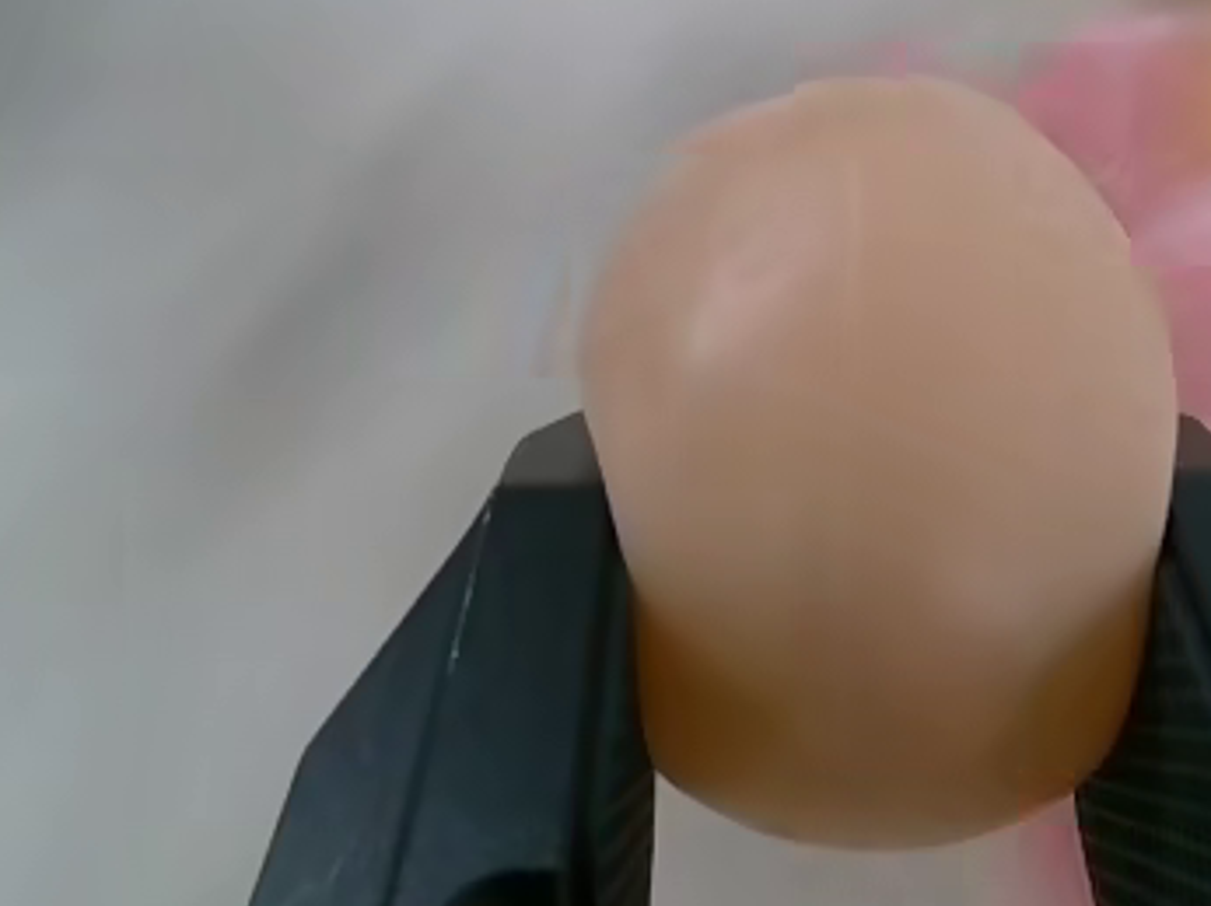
The egg located at (876, 372) is roughly 3 cm across.
The z-distance from the camera to the egg located at (876, 372) is 7 cm.
The maximum extent of the egg located at (876, 372) is roughly 4 cm.
